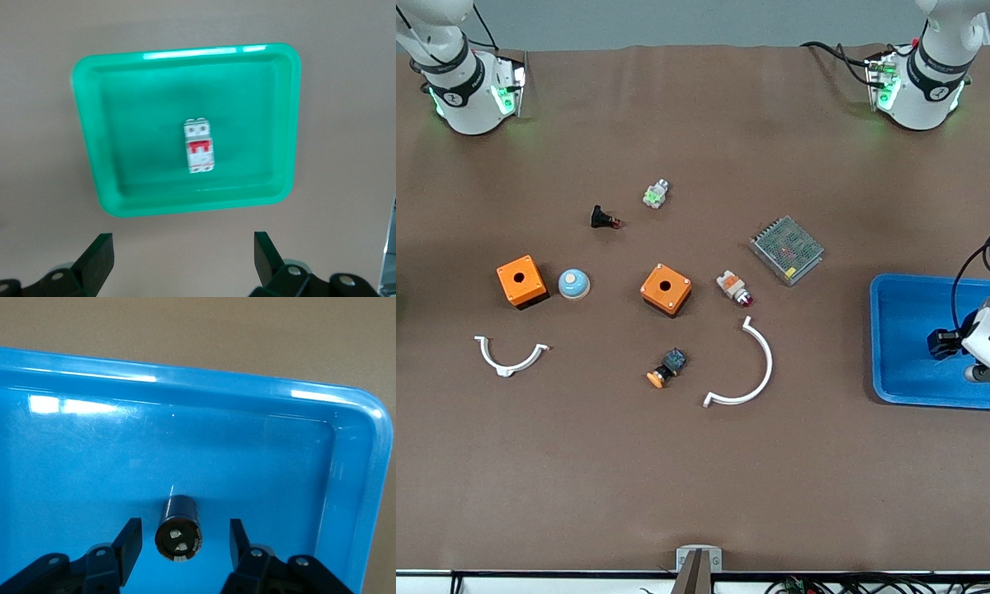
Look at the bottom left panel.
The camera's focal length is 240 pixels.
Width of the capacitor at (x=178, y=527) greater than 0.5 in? yes
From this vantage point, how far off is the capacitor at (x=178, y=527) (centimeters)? approx. 15.0 cm
